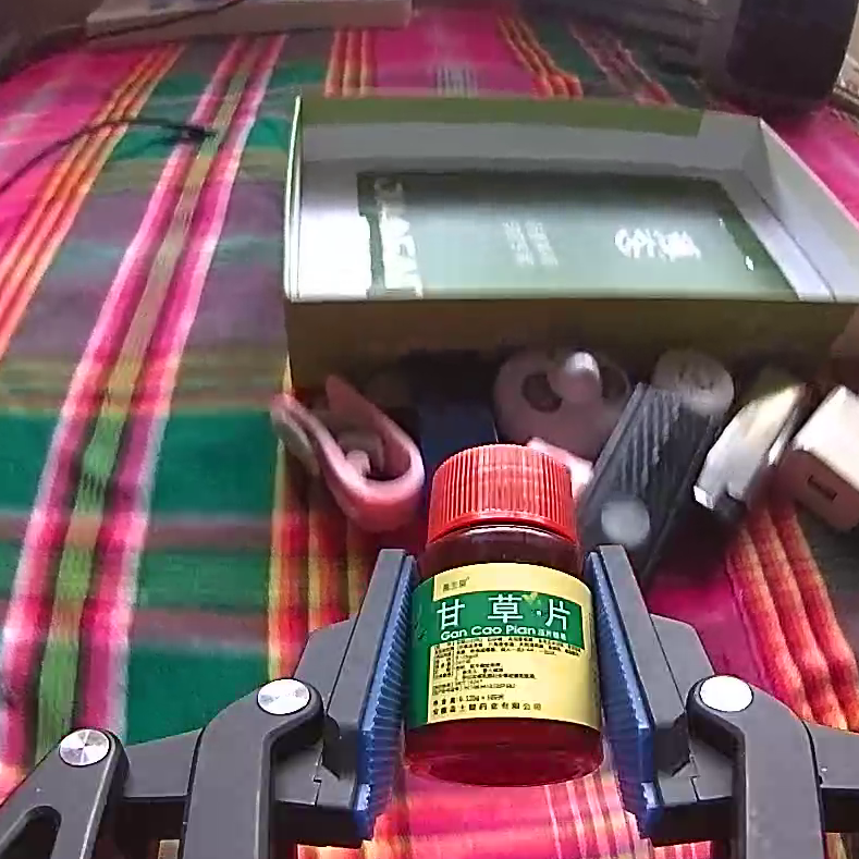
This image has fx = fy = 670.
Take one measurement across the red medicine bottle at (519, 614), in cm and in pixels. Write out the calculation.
Actual span ≈ 2.9 cm
Edges: (409, 620), (594, 611)
Apparent span = √((594 - 409)² + (620 - 611)²) = 185 px
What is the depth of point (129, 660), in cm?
14.0
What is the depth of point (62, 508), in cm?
16.4
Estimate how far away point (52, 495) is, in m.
0.166
